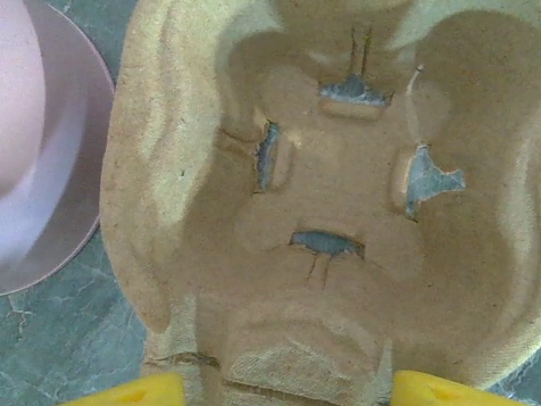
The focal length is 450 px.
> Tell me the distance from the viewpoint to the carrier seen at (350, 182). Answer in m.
I'd say 0.131 metres.
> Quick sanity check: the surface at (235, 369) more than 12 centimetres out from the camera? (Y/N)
N
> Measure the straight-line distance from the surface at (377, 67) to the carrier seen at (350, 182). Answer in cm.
Just about 3.3 centimetres.
